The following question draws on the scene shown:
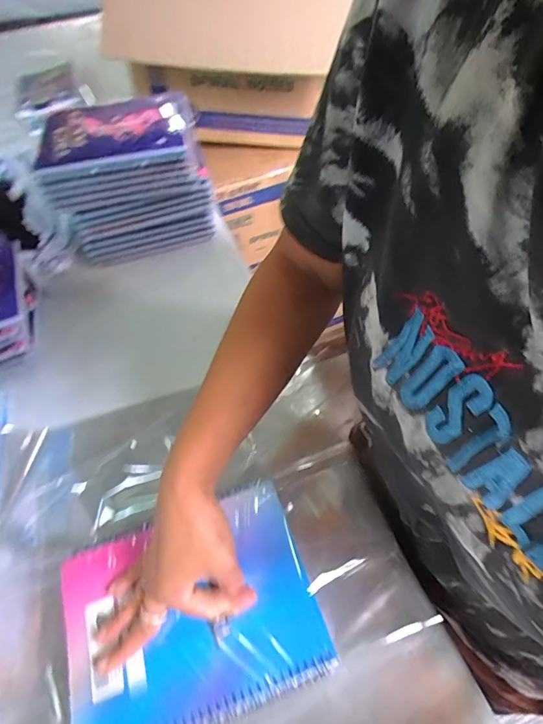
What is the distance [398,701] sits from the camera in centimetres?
33.8

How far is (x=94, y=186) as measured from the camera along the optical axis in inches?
21.59

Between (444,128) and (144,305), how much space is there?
53.2 centimetres

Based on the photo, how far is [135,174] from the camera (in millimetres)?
547

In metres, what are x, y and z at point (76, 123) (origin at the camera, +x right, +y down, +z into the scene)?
(-0.261, -0.320, 0.557)

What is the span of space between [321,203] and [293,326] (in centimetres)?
9.6

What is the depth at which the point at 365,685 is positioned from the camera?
0.345 meters

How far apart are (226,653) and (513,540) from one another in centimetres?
24.0

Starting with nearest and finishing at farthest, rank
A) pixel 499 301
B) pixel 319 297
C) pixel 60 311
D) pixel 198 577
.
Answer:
pixel 499 301 → pixel 198 577 → pixel 319 297 → pixel 60 311

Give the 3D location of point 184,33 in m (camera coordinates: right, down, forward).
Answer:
(-0.177, -0.670, 0.848)

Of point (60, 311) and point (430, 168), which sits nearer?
point (430, 168)

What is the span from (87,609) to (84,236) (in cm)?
49.0

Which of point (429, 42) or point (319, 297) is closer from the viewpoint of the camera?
point (429, 42)

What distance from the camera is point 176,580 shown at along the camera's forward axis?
293 millimetres

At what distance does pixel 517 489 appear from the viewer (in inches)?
7.04

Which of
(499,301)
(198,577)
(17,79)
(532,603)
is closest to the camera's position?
(499,301)

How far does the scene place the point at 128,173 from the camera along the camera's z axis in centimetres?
54.2

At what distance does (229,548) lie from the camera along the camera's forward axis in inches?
11.89

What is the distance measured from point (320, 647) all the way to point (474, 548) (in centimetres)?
16.9

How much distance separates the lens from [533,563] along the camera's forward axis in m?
0.183

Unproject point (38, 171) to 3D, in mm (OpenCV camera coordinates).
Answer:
(-295, -241, 525)

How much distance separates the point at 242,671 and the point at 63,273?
1.943ft

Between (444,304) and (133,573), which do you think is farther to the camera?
(133,573)
